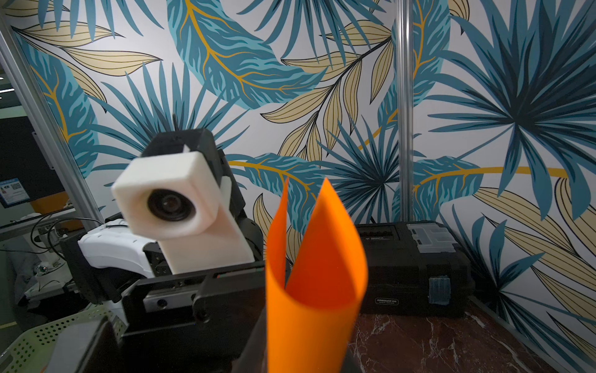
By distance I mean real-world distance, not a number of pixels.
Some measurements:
> Say how far the spot at (246, 16) is from the spot at (202, 197).
About 62.1 cm.
> Estimate depth: the spot at (202, 197).
About 10.1 cm.
> camera to the spot at (513, 233) distance pls
About 48.7 cm.
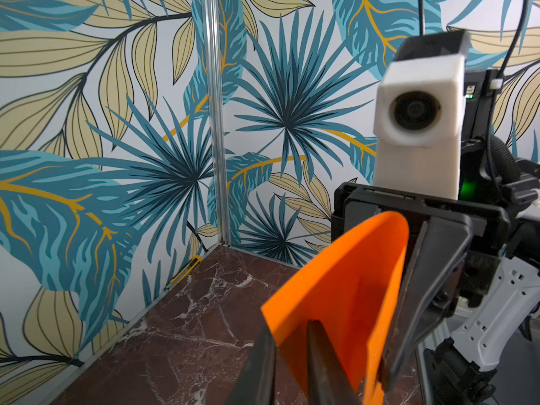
> Say how far the spot at (73, 213) is from the spot at (212, 117).
About 47.1 cm.
> Estimate depth: the spot at (73, 213).
About 49.7 cm.
> camera to the spot at (27, 156) distance pls
About 42.1 cm.
